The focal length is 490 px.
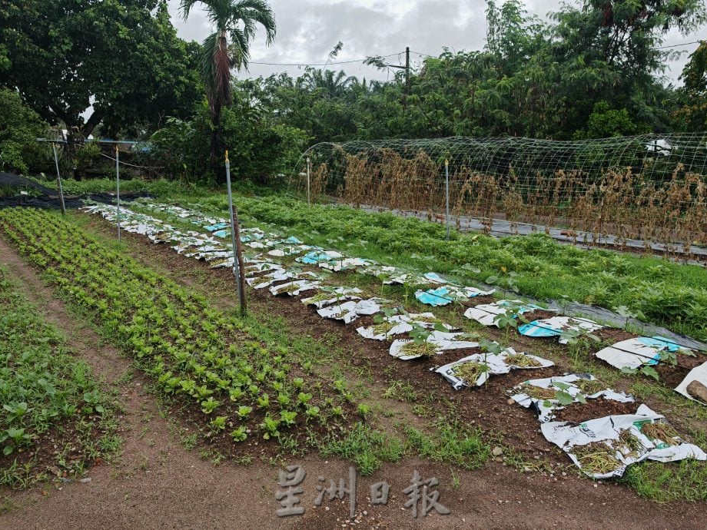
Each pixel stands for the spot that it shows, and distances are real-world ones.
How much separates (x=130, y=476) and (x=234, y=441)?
569 mm

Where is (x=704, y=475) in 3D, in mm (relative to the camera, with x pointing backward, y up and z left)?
(-2566, -1112, -1850)

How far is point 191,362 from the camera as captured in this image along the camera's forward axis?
3562 millimetres

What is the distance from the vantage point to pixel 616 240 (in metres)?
7.97

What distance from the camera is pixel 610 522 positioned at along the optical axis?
90.7 inches

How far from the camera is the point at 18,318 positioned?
447 cm

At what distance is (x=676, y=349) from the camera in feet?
12.2

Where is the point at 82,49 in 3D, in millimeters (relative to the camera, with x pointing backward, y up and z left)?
(-16272, 7186, 9029)

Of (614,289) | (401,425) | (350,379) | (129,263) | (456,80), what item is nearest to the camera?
(401,425)

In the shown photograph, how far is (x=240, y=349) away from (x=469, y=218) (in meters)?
6.69

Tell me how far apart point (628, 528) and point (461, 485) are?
773 mm

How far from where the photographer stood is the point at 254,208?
10419mm

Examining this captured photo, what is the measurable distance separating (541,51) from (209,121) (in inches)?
393

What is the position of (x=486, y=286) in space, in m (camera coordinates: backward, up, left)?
(-5.71, -0.25, -1.55)

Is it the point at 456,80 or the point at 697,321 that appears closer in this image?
the point at 697,321

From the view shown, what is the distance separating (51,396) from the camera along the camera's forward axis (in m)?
3.17

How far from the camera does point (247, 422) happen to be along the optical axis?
3.04 m

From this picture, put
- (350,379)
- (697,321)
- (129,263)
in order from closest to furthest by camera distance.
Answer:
(350,379)
(697,321)
(129,263)

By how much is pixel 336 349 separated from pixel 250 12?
12264 millimetres

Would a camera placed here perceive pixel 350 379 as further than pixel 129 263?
No

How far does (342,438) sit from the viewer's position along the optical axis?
115 inches

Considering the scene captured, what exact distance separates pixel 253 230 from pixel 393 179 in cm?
379
